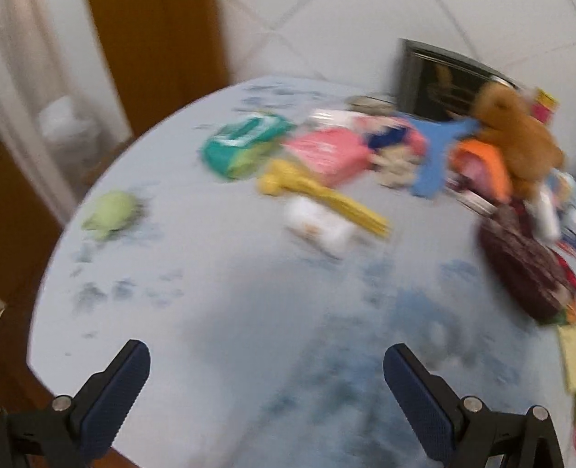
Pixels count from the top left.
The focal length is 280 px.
Q: In this picture, how far from the camera is the surface at (290, 150)? (Unit: mm)
A: approx. 408 mm
Q: Check which of the surface at (249, 424) and the surface at (85, 66) is farther from the camera.
A: the surface at (85, 66)
Q: What distance separates the surface at (464, 89) from the surface at (249, 424)? (Unit: mm)
A: approx. 706 mm
Q: Need depth of the surface at (210, 38) from the camera. (Unit: mm)
A: approx. 619 mm
Q: i need the depth for the surface at (200, 246)
(Unit: mm)
A: approx. 360 mm
Q: Quick one: depth of the surface at (122, 143)? (Unit: mm)
A: approx. 930 mm
Q: For this image, determine the depth of the surface at (464, 89). (Unit: mm)
A: approx. 474 mm
